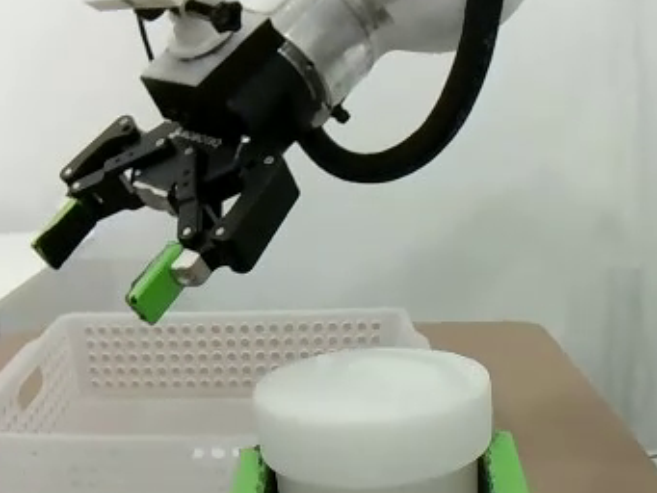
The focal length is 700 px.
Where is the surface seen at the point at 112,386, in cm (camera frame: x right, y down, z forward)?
(-18.2, 11.6, 56.2)

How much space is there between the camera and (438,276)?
4.654ft

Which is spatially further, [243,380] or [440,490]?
[243,380]

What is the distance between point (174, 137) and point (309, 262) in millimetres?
1010

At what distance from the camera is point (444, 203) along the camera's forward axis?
4.538ft

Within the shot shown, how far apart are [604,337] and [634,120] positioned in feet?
1.582

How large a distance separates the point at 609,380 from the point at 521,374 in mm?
999

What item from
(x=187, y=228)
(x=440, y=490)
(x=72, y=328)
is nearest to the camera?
(x=440, y=490)

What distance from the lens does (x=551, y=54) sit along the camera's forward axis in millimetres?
1313

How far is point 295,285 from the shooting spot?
140.6 centimetres

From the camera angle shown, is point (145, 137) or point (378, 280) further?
point (378, 280)

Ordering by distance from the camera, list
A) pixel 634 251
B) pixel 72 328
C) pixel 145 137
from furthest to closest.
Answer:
pixel 634 251
pixel 72 328
pixel 145 137

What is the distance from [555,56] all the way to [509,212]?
33.2 centimetres

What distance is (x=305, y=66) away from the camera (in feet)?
1.276

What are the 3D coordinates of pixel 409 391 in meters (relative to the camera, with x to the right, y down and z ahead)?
(0.016, 0.029, 0.135)

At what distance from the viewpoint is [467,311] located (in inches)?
56.66

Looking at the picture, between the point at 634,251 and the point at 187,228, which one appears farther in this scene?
the point at 634,251

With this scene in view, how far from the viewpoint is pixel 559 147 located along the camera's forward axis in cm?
136.2

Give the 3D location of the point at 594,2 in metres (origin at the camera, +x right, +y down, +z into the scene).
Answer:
(0.530, -0.496, 1.283)

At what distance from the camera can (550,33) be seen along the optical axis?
4.267 feet

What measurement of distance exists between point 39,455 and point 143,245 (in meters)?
1.029

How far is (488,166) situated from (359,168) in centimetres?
98.9

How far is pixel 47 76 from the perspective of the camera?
131.6 centimetres
